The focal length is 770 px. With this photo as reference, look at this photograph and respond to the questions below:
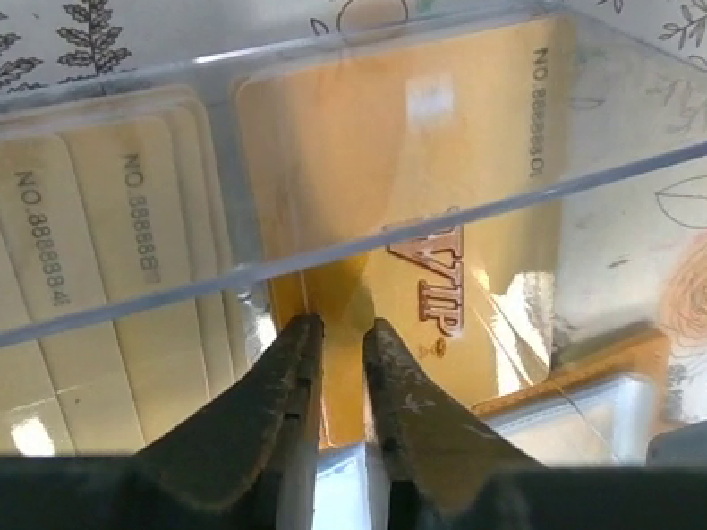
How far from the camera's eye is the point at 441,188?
5.32 inches

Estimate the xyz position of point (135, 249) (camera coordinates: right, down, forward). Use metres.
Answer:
(-0.036, -0.003, 0.125)

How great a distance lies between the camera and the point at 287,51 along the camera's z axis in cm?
12.9

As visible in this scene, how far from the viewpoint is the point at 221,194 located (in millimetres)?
128

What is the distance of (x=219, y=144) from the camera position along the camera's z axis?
12.7 cm

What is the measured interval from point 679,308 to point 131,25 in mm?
152

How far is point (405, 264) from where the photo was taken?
14.5 cm

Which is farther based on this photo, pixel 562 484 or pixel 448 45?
pixel 448 45

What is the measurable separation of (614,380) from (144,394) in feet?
0.39

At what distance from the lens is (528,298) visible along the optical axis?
17.3 cm

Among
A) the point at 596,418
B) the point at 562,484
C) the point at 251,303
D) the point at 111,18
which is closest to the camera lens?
the point at 562,484

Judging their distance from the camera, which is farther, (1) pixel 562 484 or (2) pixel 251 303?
(2) pixel 251 303

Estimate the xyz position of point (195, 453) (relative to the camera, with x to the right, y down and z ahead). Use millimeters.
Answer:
(-16, 20, 81)

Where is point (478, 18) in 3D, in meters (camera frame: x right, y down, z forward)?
(0.023, -0.045, 0.138)

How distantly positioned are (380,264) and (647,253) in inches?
3.09

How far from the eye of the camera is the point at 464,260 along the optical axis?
151 millimetres

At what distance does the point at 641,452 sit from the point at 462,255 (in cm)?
9.6

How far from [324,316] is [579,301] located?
7.2 centimetres

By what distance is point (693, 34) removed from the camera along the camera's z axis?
0.509 feet

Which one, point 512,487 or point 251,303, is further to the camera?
point 251,303

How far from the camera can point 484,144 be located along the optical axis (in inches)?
5.37

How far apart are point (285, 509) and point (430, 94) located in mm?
80

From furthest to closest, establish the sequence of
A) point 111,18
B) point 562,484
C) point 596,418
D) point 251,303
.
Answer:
point 596,418
point 251,303
point 111,18
point 562,484
